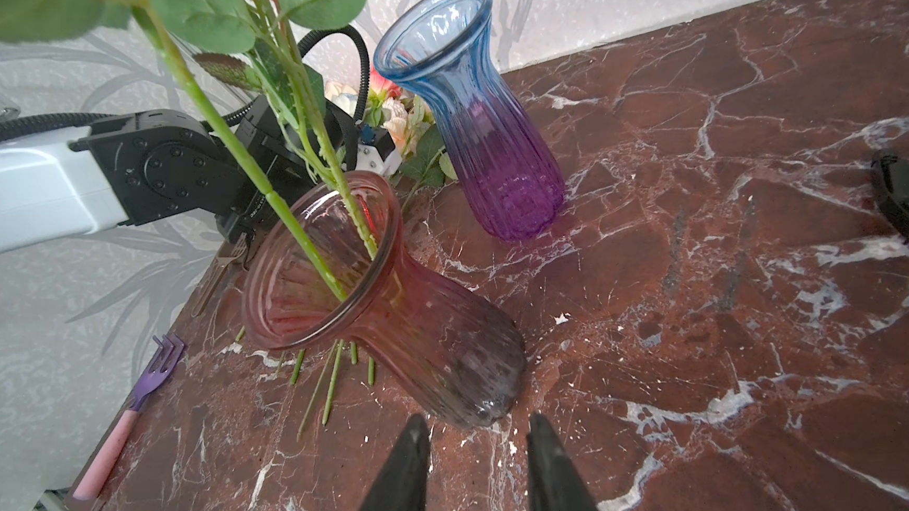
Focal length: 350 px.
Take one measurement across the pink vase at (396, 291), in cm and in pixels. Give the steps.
Physical span ≈ 21.6 cm
Opposite edges: (265, 239), (525, 343)
Apparent span = √((525 − 265)² + (343 − 239)²) = 280 px
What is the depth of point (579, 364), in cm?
30.7
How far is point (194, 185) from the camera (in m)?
0.251
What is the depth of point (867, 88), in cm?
32.3
